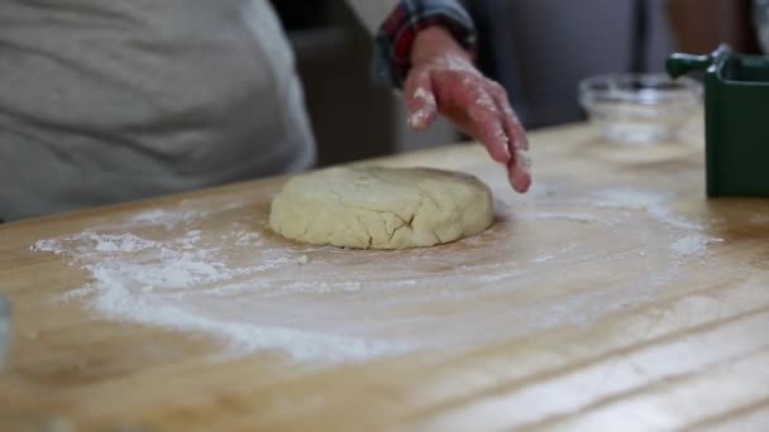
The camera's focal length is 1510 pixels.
At its longest, the ball of dough measures roughly 0.6 feet.
At its longest, the glass bowl at (639, 105) measures roughly 0.4 feet.
In this photo, of the glass bowl at (639, 105) and the ball of dough, the more distant one is the glass bowl.
The glass bowl at (639, 105) lies at a distance from the ball of dough at (381, 207) of about 1.5 feet.
